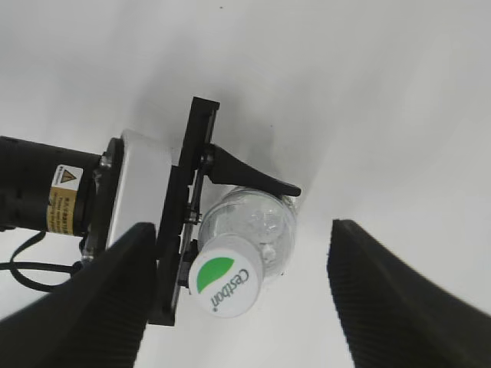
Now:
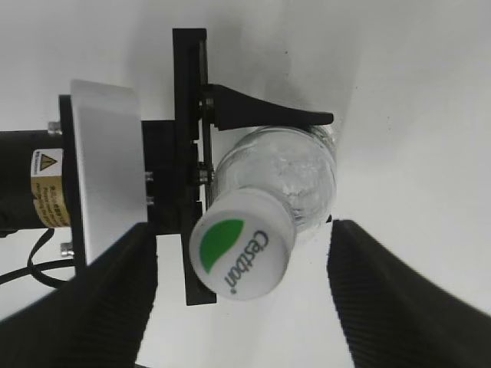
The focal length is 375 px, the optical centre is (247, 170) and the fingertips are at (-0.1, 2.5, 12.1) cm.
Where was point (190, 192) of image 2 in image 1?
[178, 227]
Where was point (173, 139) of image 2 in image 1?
[176, 182]
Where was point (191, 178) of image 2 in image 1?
[183, 216]
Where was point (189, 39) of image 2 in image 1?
[205, 108]
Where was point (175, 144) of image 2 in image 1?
[176, 186]
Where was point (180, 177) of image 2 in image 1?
[177, 214]
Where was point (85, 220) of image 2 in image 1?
[112, 234]
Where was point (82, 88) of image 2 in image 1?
[134, 138]
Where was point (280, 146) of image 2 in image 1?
[258, 207]
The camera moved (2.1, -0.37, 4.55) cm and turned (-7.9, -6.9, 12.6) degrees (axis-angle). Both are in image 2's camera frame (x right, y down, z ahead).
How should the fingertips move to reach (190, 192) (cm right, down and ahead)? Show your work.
In image 1: (178, 227)
Lens distortion: small
Without the rotation = (178, 227) rotated by (7.9, 6.9, -12.6) degrees = (232, 183)
Parallax in x = 232 - 190 = 42 px
Pixels from centre = 232 - 247 = -15 px
Depth = (focal length * move right - pixels from centre * move ahead) / parallax = (375 * 2.1 - (-15) * 4.55) / 42 = (787.5 - (-68.25)) / 42 = 855.75 / 42 = 20.4 cm
Right of the camera = (x - centre x) * depth / focal length = (190 - 247) * 20.4 / 375 = -3.1 cm
Down from the camera = (y - centre y) * depth / focal length = (192 - 170) * 20.4 / 375 = 1.2 cm
Offset = (right, down, depth) - fingertips = (-3.1, 1.2, 20.4) - (-0.1, 2.5, 12.1) = (-3.0, -1.3, 8.3) cm
Between the fingers? no
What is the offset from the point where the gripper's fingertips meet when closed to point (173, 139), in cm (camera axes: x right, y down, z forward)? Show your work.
In image 1: (176, 182)
Lens distortion: small
Without the rotation = (176, 182) rotated by (7.9, 6.9, -12.6) degrees = (220, 141)
Parallax in x = 220 - 173 = 47 px
Pixels from centre = 220 - 247 = -27 px
Depth = (focal length * move right - pixels from centre * move ahead) / parallax = (375 * 2.1 - (-27) * 4.55) / 47 = (787.5 - (-122.85)) / 47 = 910.35 / 47 = 19.4 cm
Right of the camera = (x - centre x) * depth / focal length = (173 - 247) * 19.4 / 375 = -3.8 cm
Down from the camera = (y - centre y) * depth / focal length = (139 - 170) * 19.4 / 375 = -1.6 cm
Offset = (right, down, depth) - fingertips = (-3.8, -1.6, 19.4) - (-0.1, 2.5, 12.1) = (-3.7, -4.1, 7.3) cm
Between the fingers? no
